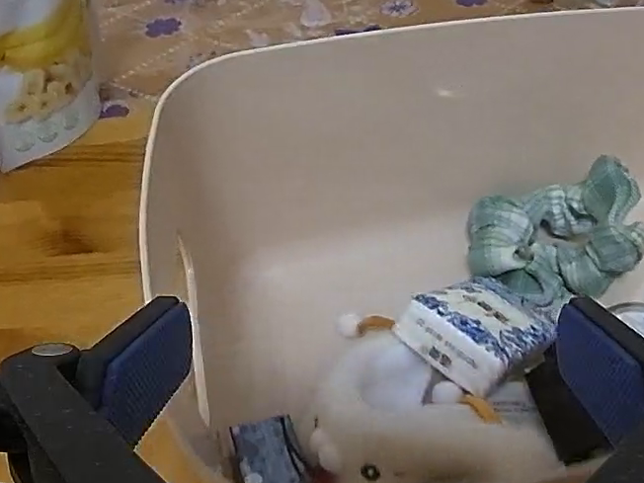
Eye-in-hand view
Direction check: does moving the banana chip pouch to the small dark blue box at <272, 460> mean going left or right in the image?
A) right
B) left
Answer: A)
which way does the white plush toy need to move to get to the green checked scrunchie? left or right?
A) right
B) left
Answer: A)
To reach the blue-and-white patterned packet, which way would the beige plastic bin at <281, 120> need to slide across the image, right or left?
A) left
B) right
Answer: B)
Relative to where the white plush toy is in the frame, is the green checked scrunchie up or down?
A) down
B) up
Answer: B)
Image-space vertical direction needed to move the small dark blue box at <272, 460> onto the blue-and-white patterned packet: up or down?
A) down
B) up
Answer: B)
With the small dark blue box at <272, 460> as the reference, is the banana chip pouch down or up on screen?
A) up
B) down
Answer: A)
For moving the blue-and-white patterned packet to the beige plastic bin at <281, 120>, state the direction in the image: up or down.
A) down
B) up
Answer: B)
